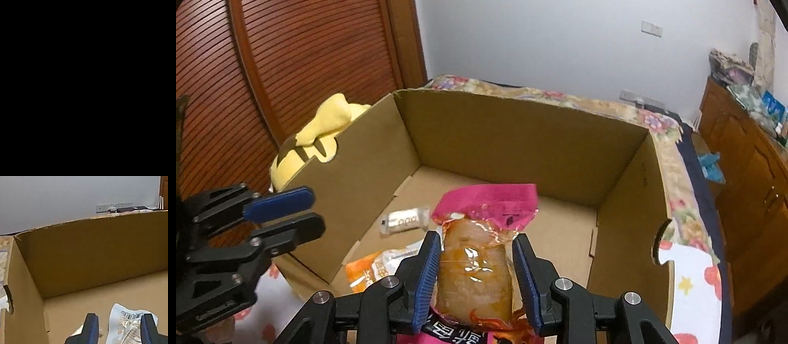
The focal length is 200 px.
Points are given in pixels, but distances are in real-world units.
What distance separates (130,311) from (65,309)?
10.3cm

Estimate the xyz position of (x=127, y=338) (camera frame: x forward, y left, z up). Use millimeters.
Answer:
(231, -52, -99)

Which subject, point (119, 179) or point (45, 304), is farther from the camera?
point (119, 179)

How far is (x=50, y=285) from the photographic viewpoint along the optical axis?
31.8 centimetres

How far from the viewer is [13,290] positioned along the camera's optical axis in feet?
0.64

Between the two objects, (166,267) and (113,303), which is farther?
(166,267)

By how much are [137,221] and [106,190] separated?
1.83 meters

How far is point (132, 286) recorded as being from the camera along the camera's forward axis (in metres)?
0.34

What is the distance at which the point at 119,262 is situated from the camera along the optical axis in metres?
0.33

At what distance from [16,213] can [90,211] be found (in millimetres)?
772

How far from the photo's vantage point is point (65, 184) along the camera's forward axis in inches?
73.29

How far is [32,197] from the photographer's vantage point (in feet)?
6.06

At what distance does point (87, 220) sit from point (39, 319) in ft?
0.50

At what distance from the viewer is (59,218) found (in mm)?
2041

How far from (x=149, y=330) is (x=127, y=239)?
0.23 metres

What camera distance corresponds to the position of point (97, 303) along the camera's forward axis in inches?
12.37

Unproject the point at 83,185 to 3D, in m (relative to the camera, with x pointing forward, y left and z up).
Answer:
(1.907, 0.028, 0.751)

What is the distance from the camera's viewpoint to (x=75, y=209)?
6.658 feet

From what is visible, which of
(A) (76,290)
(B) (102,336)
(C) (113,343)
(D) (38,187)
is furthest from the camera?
(D) (38,187)

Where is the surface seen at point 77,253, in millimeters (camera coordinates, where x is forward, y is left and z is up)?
(301, 10, 10)

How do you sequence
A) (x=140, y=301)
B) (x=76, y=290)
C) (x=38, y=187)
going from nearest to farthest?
1. (x=140, y=301)
2. (x=76, y=290)
3. (x=38, y=187)

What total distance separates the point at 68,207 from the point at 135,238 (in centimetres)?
178.4

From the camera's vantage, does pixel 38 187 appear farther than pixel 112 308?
Yes
